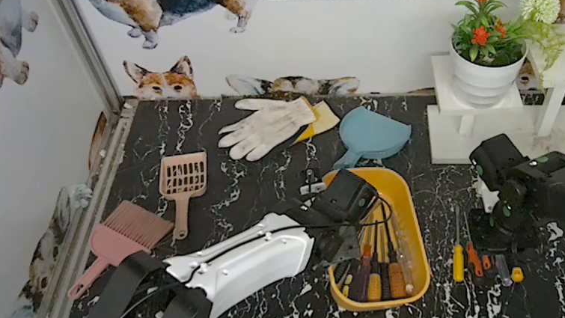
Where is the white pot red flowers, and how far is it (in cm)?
(488, 52), 89.0 cm
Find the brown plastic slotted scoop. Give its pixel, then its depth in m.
(180, 176), 1.106 m
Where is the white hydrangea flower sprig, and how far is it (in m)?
(541, 7), 0.899 m
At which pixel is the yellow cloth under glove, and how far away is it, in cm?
(325, 119), 118.9 cm
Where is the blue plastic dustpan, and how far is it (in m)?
(368, 135), 1.177 m
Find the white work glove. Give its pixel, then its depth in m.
(252, 136), 1.139 m
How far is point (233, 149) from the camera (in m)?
1.12
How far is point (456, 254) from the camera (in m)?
0.98
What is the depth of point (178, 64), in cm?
120.6
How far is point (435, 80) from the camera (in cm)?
105.3
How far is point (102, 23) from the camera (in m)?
1.11
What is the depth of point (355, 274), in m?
0.93
